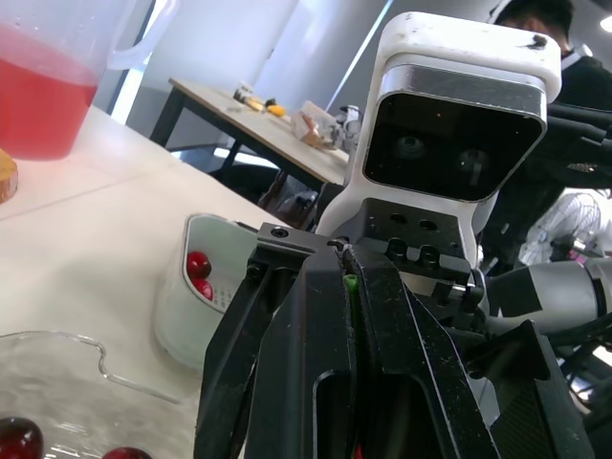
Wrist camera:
Which of these is closer to the viewer: the spot at pixel (534, 327) or the spot at pixel (30, 292)? Answer in JSON. -> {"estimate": "spot at pixel (534, 327)"}
How far into the scene is the spot at pixel (436, 25), counting from the camera? Report lengths in m. Answer in JSON. -> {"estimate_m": 0.099}
Does the camera see the spot at pixel (502, 360) from a shorter distance than the spot at pixel (556, 280)? Answer in JSON. -> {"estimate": true}
Could you estimate how far the spot at pixel (255, 262) is from the camera? Report lengths in m. Answer in JSON. -> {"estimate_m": 0.114}
Work out how far the spot at pixel (508, 341) is from the spot at pixel (534, 327). Report lengths in m. Answer in JSON. -> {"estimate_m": 0.008}
How far are the spot at pixel (436, 25) and the spot at pixel (556, 280) from each other? Report lengths in m. Answer in JSON. -> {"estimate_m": 0.307}
Camera distance of the spot at pixel (508, 341)? Report lengths in m. Answer in JSON. -> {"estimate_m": 0.103}
